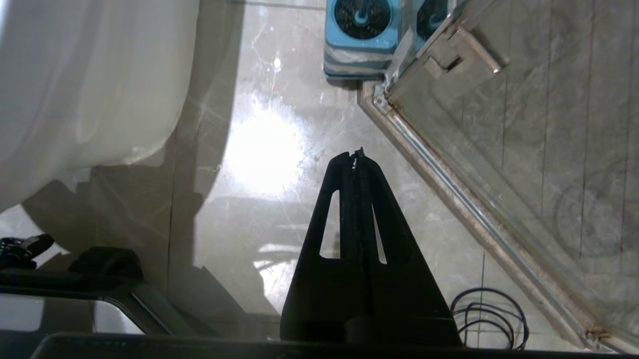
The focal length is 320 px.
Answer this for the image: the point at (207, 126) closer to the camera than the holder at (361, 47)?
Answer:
No
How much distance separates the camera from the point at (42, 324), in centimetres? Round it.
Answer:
36cm
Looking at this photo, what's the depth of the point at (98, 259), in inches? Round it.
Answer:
20in
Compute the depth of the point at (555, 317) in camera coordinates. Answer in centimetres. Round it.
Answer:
57cm
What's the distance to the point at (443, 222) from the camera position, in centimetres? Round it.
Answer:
61cm
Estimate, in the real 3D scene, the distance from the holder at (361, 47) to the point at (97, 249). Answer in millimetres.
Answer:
537mm
